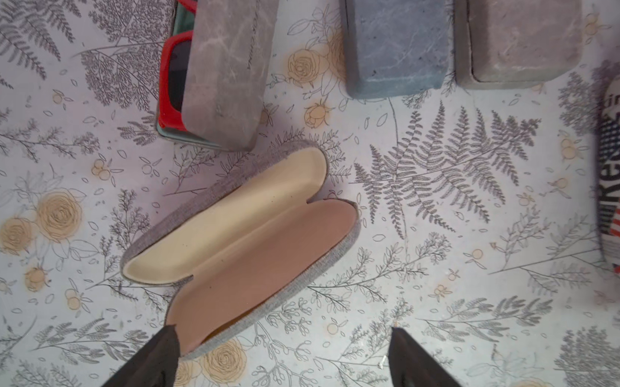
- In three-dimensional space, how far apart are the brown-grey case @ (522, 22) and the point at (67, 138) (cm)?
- 36 cm.
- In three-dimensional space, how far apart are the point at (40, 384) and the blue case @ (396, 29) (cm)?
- 40 cm.
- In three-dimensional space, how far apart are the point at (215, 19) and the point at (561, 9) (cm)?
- 23 cm.
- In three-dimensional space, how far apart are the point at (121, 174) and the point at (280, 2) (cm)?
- 19 cm.
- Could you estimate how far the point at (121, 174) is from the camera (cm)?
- 20 cm.
